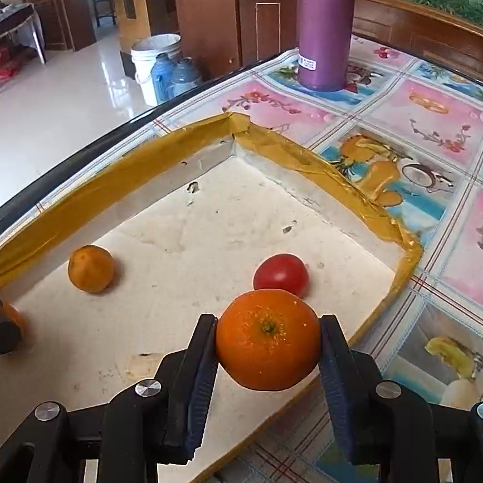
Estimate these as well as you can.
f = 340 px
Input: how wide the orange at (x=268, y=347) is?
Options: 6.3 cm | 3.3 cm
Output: 3.3 cm
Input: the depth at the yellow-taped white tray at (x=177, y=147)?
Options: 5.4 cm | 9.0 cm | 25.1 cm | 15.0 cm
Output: 25.1 cm
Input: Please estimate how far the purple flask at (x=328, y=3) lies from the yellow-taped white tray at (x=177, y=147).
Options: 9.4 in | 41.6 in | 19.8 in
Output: 9.4 in
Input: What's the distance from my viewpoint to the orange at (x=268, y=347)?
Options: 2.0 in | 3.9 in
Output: 3.9 in
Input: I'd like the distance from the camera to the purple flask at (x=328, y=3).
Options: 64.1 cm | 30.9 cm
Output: 30.9 cm
